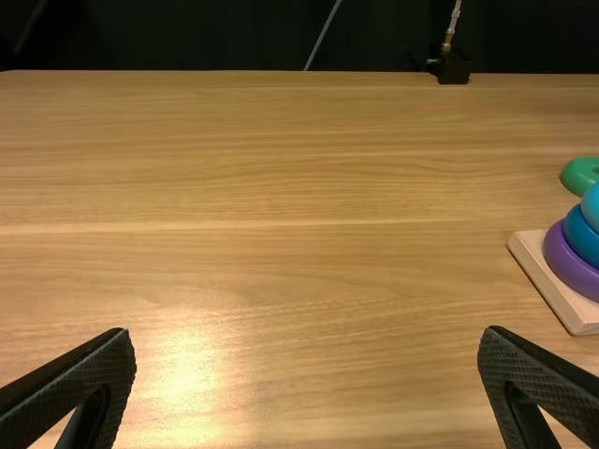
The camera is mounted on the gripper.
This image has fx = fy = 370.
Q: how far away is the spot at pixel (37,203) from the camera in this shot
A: ~0.321 metres
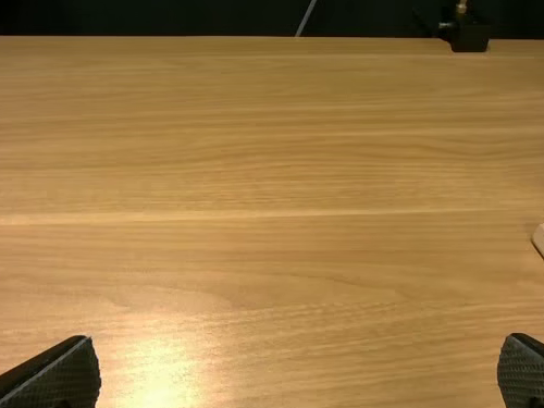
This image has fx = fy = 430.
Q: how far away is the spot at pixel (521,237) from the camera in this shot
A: ~0.292 metres
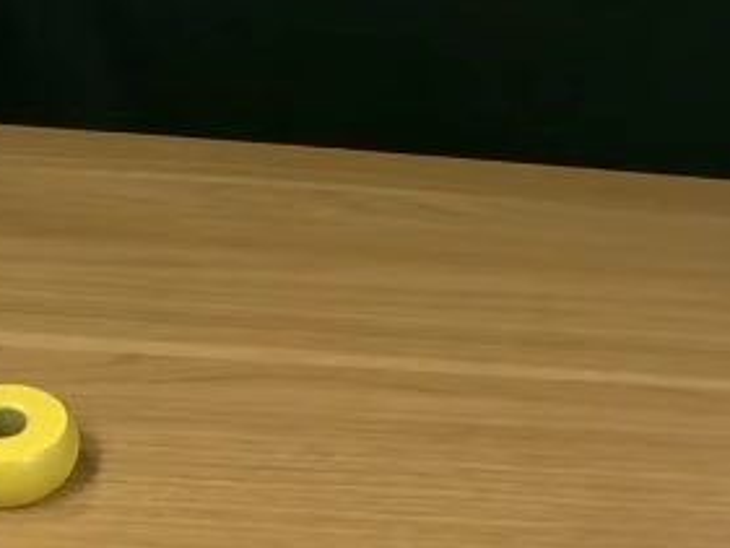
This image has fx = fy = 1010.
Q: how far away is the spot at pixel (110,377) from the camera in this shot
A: ~0.385 metres
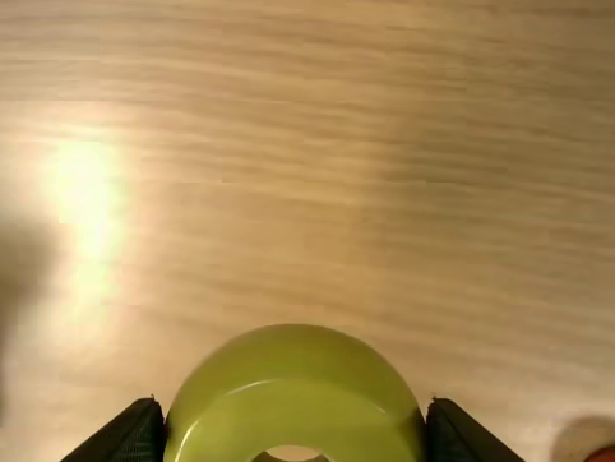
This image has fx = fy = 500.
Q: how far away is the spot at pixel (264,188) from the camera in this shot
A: ~0.185 metres
